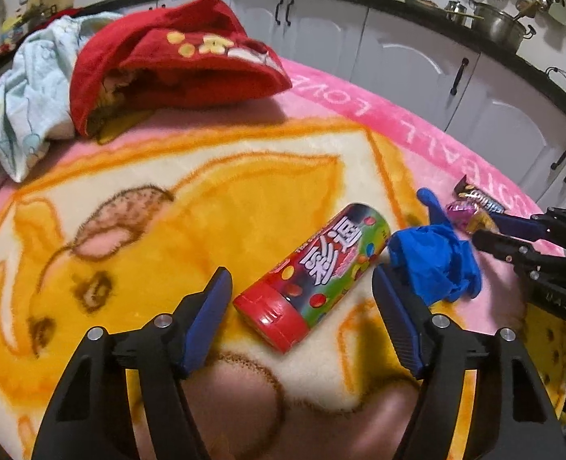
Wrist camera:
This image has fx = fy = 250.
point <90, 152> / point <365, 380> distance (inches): 11.1
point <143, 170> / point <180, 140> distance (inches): 1.8
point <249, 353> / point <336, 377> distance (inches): 1.8
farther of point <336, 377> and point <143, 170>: point <143, 170>
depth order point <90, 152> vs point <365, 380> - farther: point <90, 152>
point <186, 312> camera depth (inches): 3.2
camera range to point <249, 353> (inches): 4.4
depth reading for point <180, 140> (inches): 7.8
